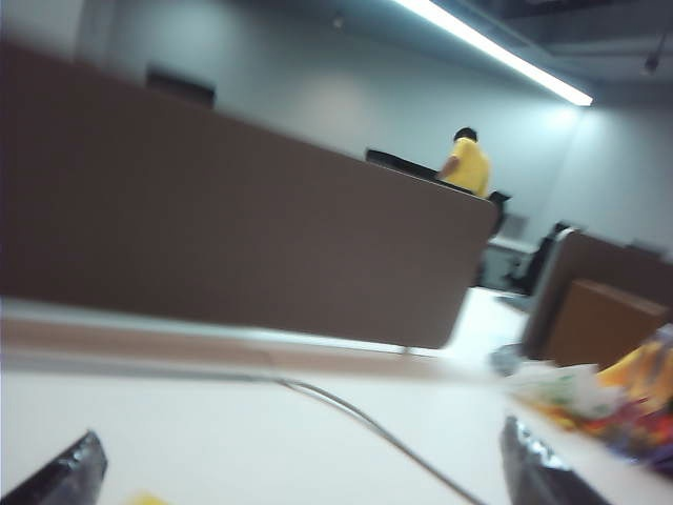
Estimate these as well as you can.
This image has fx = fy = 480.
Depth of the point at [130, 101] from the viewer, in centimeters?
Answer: 62.1
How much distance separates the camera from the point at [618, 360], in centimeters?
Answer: 94.4
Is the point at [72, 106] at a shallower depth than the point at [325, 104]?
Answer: Yes.
